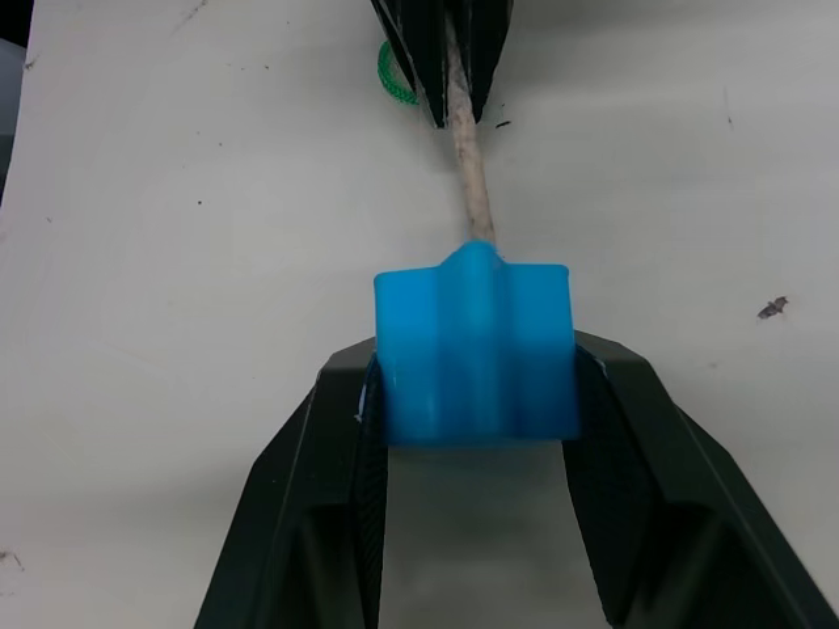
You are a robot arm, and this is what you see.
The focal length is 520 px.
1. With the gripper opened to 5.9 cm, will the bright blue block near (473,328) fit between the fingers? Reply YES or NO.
YES
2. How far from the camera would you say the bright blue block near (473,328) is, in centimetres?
7.4
